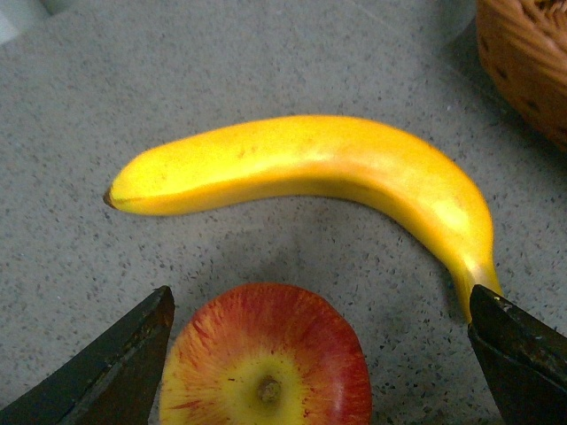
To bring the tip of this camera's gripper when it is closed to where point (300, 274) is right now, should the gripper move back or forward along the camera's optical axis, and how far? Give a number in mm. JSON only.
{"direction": "forward", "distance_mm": 73}

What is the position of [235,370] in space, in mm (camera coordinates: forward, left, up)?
(102, 14, -44)

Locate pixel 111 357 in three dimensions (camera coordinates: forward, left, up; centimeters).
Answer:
(7.0, 3.5, -2.8)

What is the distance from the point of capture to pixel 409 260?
6.83 inches

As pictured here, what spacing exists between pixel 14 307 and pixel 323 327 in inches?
6.49

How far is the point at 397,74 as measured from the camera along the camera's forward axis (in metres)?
0.220

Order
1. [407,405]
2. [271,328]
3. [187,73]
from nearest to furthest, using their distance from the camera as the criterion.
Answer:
[271,328] → [407,405] → [187,73]

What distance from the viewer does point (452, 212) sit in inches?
5.82

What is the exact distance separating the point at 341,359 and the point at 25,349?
158 mm

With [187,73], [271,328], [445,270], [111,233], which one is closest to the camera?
[271,328]

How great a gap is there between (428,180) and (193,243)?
0.388 ft

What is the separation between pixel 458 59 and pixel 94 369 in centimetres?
25.0

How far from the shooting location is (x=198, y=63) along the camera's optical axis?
238 mm

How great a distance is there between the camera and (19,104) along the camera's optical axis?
235 mm

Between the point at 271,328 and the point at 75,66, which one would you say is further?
the point at 75,66

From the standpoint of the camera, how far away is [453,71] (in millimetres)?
219

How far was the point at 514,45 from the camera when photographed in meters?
0.158

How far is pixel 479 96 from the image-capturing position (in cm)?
20.9

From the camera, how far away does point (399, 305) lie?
0.544 feet

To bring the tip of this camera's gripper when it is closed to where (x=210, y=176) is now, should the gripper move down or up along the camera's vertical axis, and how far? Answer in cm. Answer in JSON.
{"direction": "up", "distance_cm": 4.0}

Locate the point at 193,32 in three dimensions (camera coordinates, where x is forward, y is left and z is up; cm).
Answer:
(25.1, 6.4, 13.2)

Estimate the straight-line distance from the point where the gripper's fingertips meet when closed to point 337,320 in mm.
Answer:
15

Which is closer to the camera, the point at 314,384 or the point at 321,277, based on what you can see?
the point at 314,384

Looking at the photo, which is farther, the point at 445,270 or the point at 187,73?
the point at 187,73

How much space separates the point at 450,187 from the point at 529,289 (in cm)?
6.6

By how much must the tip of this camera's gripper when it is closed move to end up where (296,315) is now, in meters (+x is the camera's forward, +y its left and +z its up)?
(0.005, 0.005, -0.008)

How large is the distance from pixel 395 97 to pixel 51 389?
8.37 inches
